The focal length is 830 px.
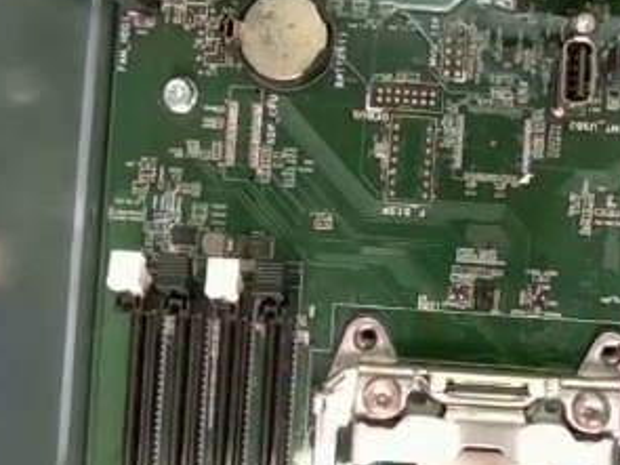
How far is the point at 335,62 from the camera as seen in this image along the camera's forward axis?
192 mm

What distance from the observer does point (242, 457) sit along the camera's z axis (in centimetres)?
19.4

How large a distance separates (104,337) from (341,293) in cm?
5.5

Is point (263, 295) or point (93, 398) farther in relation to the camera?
point (93, 398)

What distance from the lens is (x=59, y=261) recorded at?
0.190 m

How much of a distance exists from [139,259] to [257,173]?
1.31 inches

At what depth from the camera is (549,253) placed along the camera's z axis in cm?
18.4

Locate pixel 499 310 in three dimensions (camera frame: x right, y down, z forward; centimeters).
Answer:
(4.3, 1.8, 18.6)

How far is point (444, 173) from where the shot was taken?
0.616 feet

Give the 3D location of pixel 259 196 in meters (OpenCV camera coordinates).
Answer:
(-0.011, -0.008, 0.195)

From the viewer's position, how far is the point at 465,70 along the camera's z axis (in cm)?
18.7

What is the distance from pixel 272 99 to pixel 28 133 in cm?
5.2

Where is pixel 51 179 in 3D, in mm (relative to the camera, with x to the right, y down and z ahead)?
(-53, -11, 183)

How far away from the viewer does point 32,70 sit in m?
0.172

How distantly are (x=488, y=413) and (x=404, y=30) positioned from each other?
3.48 inches

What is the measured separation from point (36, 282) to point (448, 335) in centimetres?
8.8

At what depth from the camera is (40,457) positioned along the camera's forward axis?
0.187m

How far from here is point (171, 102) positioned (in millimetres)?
197

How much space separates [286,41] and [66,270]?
7.0cm
